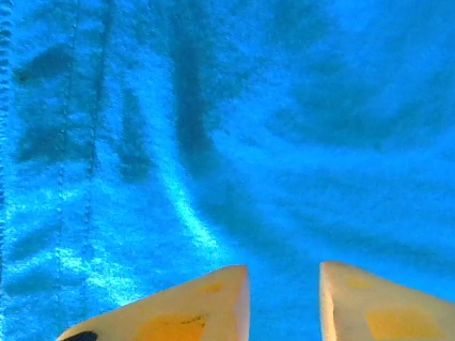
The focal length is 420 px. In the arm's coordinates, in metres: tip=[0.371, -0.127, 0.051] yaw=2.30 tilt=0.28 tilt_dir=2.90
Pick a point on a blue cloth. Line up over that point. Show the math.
Blue cloth: at (199, 73)
Where the gripper would land: (257, 213)
Offset right in the image ≈ -0.015 m
Offset up in the image ≈ 0.044 m
Image right, in the arm's axes = (cos(yaw), sin(yaw)) = (cos(2.30), sin(2.30)) = (-0.666, 0.746)
Image up, in the arm's axes = (-sin(yaw), cos(yaw)) = (-0.746, -0.666)
Move = offset right * image right + offset up * image up = -0.015 * (-0.666, 0.746) + 0.044 * (-0.746, -0.666) = (-0.023, -0.040) m
Target = tip + move = (0.371, -0.127) + (-0.023, -0.040) = (0.348, -0.167) m
Distance to move = sqrt((-0.023)^2 + (-0.040)^2) = 0.046 m
Already lined up (within 0.02 m)? 0.046 >= 0.02, so no
